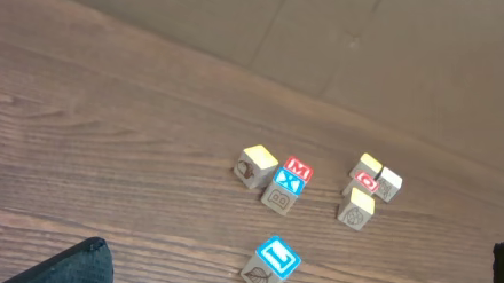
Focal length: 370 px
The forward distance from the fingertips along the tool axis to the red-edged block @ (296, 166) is 11 inches.
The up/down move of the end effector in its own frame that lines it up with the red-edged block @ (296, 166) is 6 inches down.
